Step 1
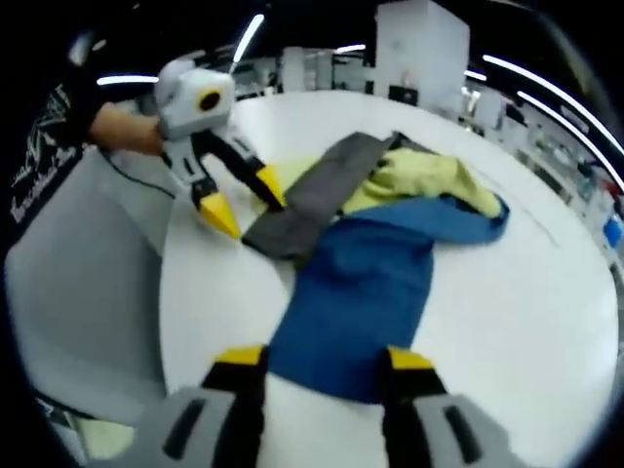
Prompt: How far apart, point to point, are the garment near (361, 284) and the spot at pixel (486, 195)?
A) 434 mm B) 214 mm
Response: B

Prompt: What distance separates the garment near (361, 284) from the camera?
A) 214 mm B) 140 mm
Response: B

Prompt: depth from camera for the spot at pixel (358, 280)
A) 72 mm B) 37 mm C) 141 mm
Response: C

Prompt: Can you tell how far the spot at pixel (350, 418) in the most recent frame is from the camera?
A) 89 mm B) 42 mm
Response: A

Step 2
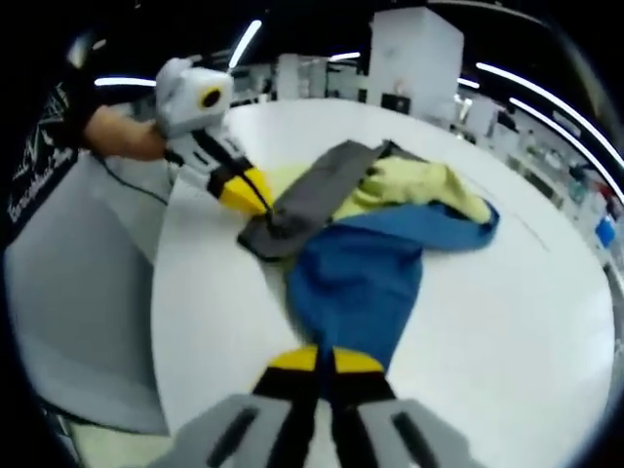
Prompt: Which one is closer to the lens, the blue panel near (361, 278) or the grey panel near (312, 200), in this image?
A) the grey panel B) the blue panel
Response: B

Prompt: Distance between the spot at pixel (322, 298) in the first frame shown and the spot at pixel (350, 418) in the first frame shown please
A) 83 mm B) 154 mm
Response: A

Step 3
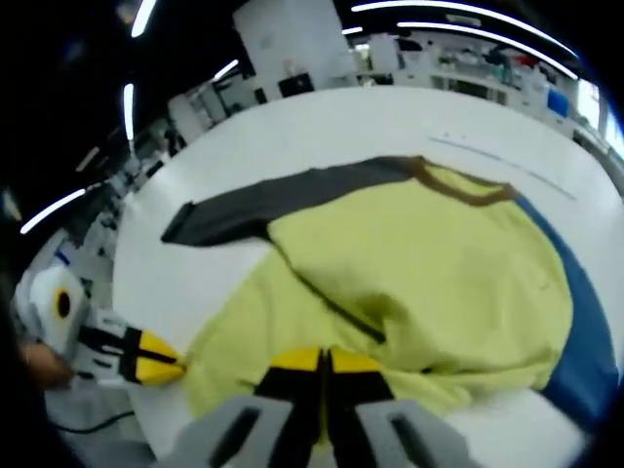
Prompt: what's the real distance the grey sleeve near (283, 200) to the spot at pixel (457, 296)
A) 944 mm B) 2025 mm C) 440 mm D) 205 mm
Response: D

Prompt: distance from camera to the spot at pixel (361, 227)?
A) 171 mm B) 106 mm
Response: A

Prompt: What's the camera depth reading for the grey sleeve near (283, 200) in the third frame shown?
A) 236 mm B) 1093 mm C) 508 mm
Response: A

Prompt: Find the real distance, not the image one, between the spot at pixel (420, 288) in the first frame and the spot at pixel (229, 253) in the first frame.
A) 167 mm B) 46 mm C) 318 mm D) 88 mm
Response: A

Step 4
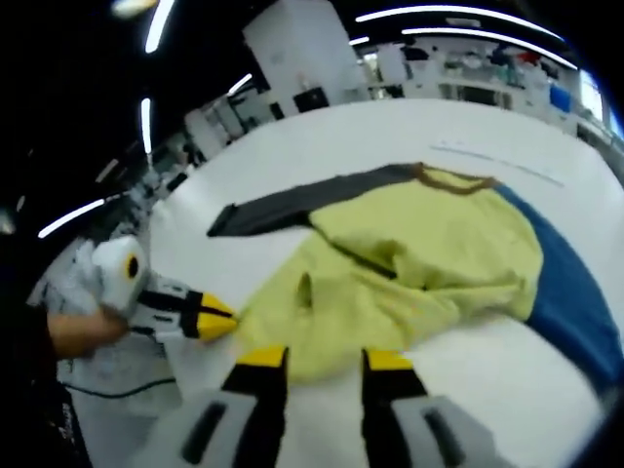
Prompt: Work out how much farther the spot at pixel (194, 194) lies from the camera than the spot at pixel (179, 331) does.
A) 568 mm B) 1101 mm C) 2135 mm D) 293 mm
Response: A

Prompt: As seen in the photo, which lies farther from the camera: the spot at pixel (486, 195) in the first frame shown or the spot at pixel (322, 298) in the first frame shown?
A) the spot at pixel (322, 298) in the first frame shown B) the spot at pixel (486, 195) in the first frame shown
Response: B

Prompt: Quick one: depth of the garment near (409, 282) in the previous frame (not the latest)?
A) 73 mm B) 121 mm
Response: B

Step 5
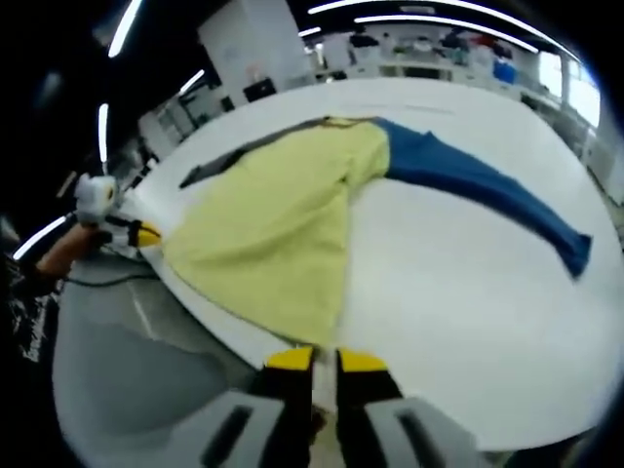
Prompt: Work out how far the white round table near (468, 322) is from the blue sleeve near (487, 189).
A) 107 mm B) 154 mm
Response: B

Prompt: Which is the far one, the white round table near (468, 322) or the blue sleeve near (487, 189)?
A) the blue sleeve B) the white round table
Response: A

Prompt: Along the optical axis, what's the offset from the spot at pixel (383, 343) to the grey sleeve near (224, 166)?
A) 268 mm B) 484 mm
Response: A

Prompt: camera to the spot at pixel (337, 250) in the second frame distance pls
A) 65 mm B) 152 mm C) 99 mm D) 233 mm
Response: B

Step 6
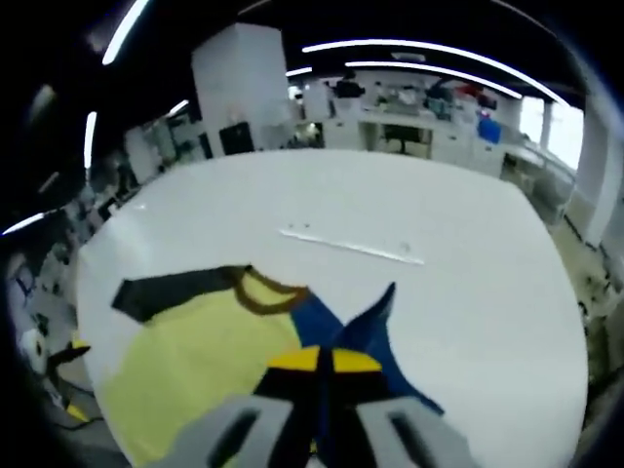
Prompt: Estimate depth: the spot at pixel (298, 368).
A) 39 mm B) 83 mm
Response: B

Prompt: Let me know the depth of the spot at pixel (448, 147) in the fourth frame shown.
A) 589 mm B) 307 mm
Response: B

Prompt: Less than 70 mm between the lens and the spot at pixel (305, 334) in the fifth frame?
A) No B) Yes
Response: A

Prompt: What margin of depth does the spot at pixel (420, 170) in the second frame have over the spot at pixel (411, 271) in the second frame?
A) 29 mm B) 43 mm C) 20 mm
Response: B

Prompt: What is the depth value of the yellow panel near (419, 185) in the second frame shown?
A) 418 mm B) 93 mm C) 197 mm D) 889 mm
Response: C

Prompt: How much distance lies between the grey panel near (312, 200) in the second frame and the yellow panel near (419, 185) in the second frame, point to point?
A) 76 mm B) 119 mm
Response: B

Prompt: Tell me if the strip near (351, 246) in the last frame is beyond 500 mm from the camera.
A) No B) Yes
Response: A

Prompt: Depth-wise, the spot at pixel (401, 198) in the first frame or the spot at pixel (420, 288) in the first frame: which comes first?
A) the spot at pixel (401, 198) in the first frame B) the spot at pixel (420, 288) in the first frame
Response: B

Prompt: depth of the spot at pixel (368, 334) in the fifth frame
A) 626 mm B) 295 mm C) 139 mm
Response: C

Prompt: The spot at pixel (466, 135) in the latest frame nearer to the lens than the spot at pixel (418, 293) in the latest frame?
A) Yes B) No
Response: B

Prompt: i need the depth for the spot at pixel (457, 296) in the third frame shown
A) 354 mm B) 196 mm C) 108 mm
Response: C

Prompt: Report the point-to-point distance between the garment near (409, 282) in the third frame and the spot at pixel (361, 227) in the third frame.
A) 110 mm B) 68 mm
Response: B

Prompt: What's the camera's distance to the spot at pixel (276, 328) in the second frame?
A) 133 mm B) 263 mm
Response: A

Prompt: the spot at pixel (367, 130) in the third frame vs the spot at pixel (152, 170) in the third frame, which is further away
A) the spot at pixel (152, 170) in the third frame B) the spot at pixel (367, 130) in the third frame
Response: A

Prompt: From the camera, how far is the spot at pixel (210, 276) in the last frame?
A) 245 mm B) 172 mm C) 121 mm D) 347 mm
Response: D

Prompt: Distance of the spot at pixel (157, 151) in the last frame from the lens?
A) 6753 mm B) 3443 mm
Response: B

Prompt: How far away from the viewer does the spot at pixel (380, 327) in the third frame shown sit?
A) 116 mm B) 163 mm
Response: A

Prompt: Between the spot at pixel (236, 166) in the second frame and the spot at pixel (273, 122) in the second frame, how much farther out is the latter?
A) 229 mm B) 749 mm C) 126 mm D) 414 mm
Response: D

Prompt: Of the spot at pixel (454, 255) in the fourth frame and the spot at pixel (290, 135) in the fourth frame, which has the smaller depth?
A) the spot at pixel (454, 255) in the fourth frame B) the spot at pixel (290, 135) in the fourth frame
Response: A

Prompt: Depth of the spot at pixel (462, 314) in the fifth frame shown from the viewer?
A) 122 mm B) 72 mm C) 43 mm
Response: A

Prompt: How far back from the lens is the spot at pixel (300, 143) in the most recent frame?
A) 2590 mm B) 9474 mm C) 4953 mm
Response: A

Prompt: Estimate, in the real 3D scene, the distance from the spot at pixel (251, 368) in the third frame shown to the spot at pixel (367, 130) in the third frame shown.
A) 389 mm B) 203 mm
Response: A

